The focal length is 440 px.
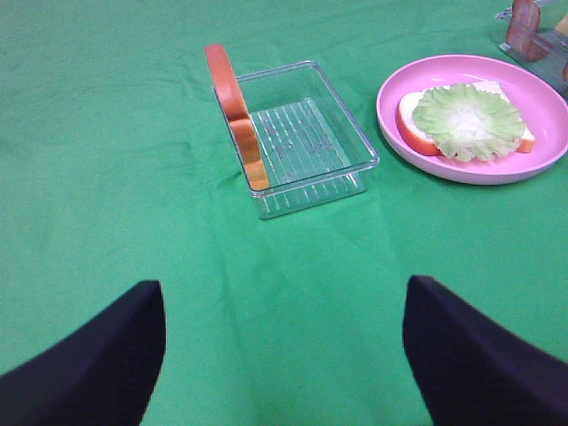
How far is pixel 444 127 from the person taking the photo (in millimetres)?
488

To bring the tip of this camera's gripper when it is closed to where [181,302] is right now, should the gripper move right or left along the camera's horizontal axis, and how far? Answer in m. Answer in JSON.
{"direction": "left", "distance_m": 0.090}

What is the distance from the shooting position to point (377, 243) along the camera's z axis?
0.422 m

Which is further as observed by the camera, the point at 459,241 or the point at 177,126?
the point at 177,126

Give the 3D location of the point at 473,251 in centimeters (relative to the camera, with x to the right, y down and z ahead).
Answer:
(17.8, 5.4, 41.2)

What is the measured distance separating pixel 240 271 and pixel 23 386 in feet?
1.120

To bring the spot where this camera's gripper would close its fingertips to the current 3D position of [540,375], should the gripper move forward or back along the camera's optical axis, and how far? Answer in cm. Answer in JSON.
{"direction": "back", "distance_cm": 4.9}

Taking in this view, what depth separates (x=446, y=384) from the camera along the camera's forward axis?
0.314 feet

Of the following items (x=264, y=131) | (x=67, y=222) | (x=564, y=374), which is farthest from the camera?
(x=264, y=131)

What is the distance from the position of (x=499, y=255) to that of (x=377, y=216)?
0.377ft

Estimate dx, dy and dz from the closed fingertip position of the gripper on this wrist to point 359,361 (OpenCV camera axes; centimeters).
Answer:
(6.2, 10.2, 23.0)

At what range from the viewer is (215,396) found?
0.339m

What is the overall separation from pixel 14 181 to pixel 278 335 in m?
0.352

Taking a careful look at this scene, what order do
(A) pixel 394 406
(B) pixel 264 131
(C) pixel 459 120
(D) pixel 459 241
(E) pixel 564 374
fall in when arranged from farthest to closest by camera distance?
1. (B) pixel 264 131
2. (C) pixel 459 120
3. (D) pixel 459 241
4. (A) pixel 394 406
5. (E) pixel 564 374

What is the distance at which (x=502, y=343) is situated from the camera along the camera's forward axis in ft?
0.274

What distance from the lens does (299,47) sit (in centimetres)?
65.5

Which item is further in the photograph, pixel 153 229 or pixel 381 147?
pixel 381 147

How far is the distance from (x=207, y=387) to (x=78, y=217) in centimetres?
23.1

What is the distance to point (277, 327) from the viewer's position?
37.1cm

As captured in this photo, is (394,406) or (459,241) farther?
(459,241)

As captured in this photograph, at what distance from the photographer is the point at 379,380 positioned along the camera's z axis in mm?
341

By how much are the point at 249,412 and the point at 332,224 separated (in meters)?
0.188

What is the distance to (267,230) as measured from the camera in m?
0.438

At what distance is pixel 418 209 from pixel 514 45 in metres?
0.323

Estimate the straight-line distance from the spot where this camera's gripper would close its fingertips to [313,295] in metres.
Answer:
0.276

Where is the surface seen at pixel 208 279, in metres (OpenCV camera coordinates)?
(-0.069, 0.079, 0.406)

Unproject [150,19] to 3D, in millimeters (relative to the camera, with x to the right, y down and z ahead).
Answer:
(-218, -289, 731)
